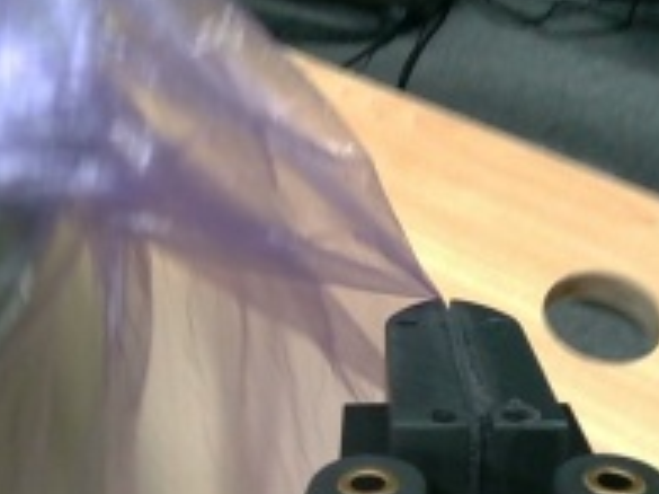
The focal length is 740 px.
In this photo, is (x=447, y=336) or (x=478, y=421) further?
(x=447, y=336)

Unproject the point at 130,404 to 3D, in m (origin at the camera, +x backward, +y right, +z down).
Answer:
(-0.243, -0.065, 0.052)

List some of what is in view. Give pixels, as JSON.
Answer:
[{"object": "bag", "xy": [413, 296]}]

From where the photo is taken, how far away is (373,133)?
15.57 inches

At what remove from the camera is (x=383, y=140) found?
0.390 m

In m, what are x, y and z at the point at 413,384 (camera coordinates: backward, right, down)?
(-0.090, 0.011, 0.017)

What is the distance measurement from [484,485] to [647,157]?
1.429m

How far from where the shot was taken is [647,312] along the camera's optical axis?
0.299 metres

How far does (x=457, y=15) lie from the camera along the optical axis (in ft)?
5.776

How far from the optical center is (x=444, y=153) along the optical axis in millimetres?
380

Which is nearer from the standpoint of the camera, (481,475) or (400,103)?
(481,475)

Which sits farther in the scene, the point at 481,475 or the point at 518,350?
the point at 518,350

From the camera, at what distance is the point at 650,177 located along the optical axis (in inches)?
52.17

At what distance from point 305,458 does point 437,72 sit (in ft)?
4.745

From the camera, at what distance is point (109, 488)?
230 mm

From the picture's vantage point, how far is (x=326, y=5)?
1.634 metres

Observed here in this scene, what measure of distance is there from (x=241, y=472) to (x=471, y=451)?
17.4 cm

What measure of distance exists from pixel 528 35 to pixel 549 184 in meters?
1.441
